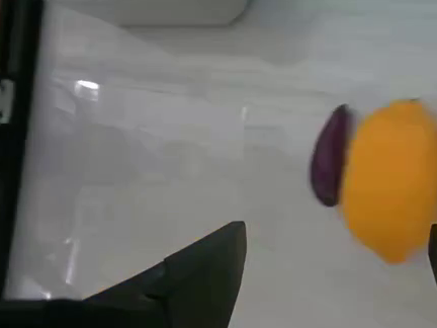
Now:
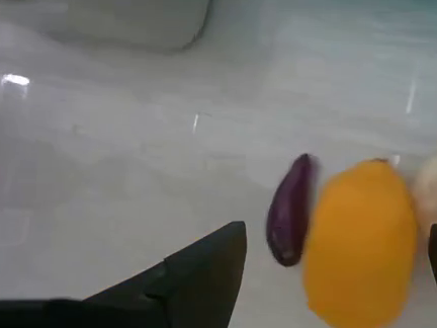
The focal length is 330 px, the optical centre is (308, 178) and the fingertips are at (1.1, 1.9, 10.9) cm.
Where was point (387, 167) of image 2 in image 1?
[416, 105]
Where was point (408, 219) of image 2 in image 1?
[436, 147]
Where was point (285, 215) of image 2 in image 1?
[327, 160]
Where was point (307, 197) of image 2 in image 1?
[346, 143]
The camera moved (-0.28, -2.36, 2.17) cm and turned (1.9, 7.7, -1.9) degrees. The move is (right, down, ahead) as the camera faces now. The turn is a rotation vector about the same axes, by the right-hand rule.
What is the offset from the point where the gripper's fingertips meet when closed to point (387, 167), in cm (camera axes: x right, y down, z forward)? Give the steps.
In image 1: (416, 105)
Lens distortion: small
Corrected for the turn = (416, 105) rotated by (-1.9, -7.7, 1.9) degrees = (370, 121)
Shift in y = 121 - 167 = -46 px
Pixels from centre = 121 - 178 = -57 px
Depth = (focal length · move down - pixels from centre · move ahead) / shift = (330 · (-2.36) - (-57) · 2.17) / (-46) = (-778.8 - (-123.69)) / (-46) = -655.11 / (-46) = 14.2 cm
Right of the camera = (x - centre x) · depth / focal length = (387 - 308) · 14.2 / 330 = 3.4 cm
Down from the camera = (y - centre y) · depth / focal length = (167 - 178) · 14.2 / 330 = -0.5 cm
From the fingertips = (right, down, depth) - fingertips = (3.4, -0.5, 14.2) - (1.1, 1.9, 10.9) = (2.3, -2.4, 3.3) cm
Would closing now pinch that exact spot? no
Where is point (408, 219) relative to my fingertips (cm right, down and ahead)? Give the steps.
In image 1: (436, 147)
Lens distortion: small
Corrected for the turn = (436, 147) rotated by (-1.9, -7.7, 1.9) degrees = (388, 162)
Shift in y = 162 - 219 = -57 px
Pixels from centre = 162 - 178 = -16 px
Depth = (focal length · move down - pixels from centre · move ahead) / shift = (330 · (-2.36) - (-16) · 2.17) / (-57) = (-778.8 - (-34.72)) / (-57) = -744.08 / (-57) = 13.1 cm
Right of the camera = (x - centre x) · depth / focal length = (408 - 308) · 13.1 / 330 = 4.0 cm
Down from the camera = (y - centre y) · depth / focal length = (219 - 178) · 13.1 / 330 = 1.6 cm
From the fingertips = (right, down, depth) - fingertips = (4.0, 1.6, 13.1) - (1.1, 1.9, 10.9) = (2.9, -0.3, 2.2) cm
Would closing now pinch that exact spot? no
